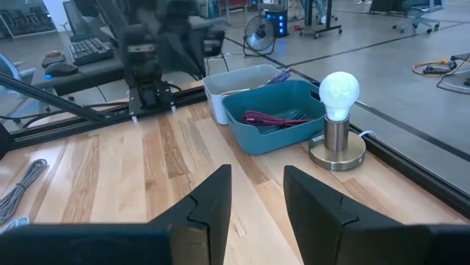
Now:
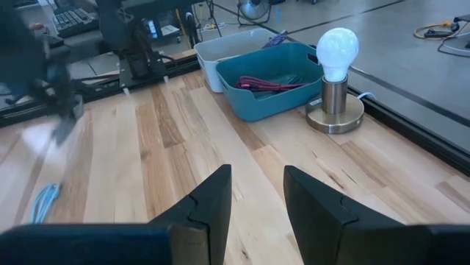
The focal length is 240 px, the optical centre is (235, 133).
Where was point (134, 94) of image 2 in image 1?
[141, 122]
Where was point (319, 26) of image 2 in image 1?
[321, 60]
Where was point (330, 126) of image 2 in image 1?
[333, 164]
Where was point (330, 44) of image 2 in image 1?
[333, 87]
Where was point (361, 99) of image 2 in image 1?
[363, 137]
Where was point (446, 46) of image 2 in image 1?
[445, 83]
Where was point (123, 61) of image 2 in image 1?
[132, 89]
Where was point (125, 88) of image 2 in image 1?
[133, 116]
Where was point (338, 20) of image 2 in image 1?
[339, 54]
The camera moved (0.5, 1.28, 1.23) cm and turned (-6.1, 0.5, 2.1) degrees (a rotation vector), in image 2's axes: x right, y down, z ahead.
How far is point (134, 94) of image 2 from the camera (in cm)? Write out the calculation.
Match in image 1: (141, 122)
Lens distortion: small
With the camera's turn undone = (141, 122) rotated by (6.1, -0.5, -2.1) degrees = (137, 100)
Shift in y = 100 − 94 = 6 px, too small to triangulate
Depth by eye ≈ 61.1 cm
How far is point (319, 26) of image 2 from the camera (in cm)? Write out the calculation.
Match in image 1: (321, 60)
Lens distortion: small
With the camera's turn undone = (321, 60) rotated by (6.1, -0.5, -2.1) degrees = (319, 28)
Shift in y = 28 − 26 = 2 px, too small to triangulate
Depth by eye ≈ 337.2 cm
